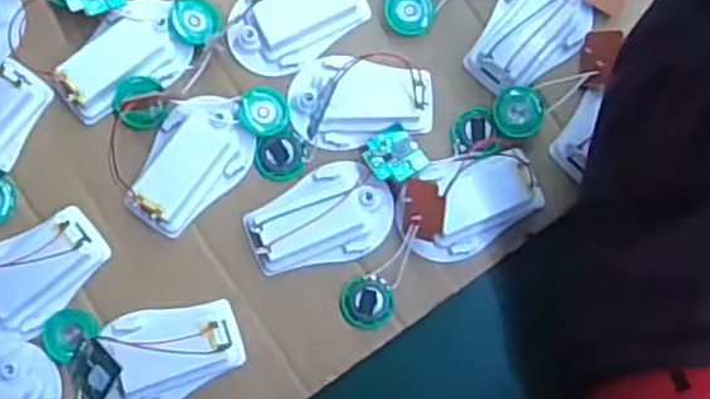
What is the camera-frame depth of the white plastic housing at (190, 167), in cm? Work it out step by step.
Edge pixels: (237, 99), (155, 231)
Actual span across the line of sight ≈ 8.6 cm
Span in pixels = √((237 − 155)² + (231 − 99)²) = 155 px
Focal length ≈ 750 px
Distance = focal length × actual span / span in pixels = 750 × 8.6 / 155 = 41.6 cm
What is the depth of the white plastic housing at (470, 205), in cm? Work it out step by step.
Edge pixels: (411, 180), (537, 180)
Actual span across the line of sight ≈ 7.0 cm
Span in pixels = 537 − 411 = 126 px
Distance = focal length × actual span / span in pixels = 750 × 7.0 / 126 = 41.7 cm
